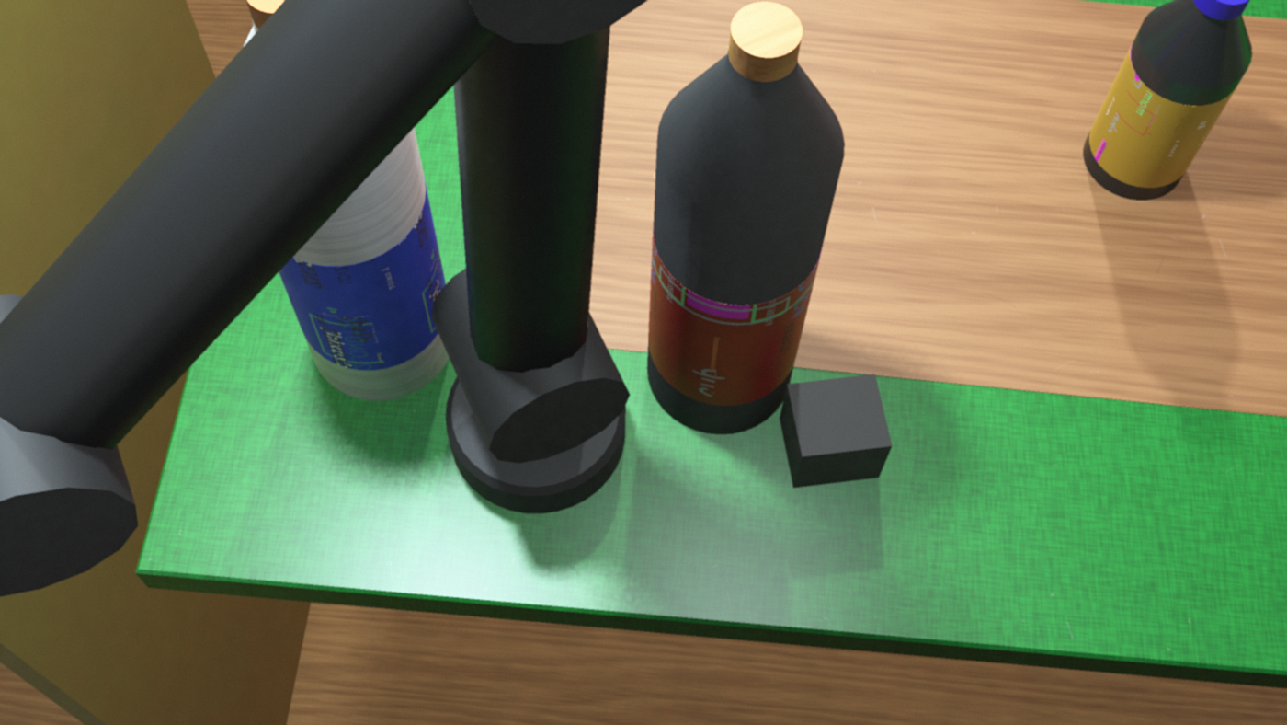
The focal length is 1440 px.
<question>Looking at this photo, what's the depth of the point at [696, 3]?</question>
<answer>1.015 m</answer>
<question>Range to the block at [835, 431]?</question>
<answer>0.813 m</answer>
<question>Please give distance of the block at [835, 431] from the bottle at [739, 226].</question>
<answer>0.194 m</answer>
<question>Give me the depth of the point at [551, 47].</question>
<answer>0.514 m</answer>
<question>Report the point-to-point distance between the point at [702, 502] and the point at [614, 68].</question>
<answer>0.323 m</answer>
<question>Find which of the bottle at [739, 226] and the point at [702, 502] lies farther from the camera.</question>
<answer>the point at [702, 502]</answer>
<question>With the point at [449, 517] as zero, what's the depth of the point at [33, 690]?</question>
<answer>0.885 m</answer>
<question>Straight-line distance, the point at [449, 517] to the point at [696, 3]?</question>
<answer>0.415 m</answer>
